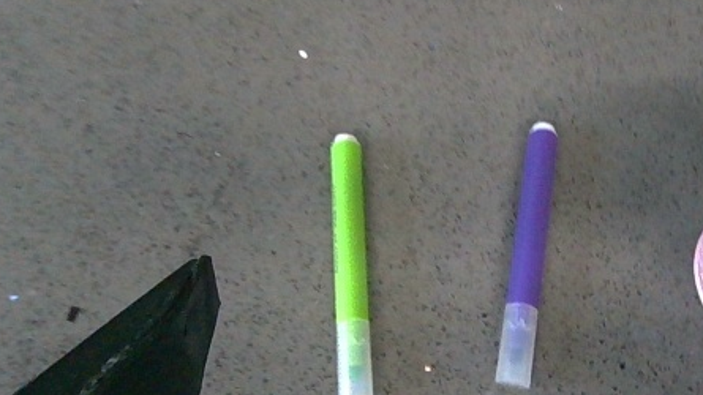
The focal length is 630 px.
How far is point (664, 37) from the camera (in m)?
0.369
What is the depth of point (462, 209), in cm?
32.4
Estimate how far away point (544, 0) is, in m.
0.385
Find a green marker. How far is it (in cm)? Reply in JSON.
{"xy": [346, 152], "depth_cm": 32.8}
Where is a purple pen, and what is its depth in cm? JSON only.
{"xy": [515, 364], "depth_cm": 27.9}
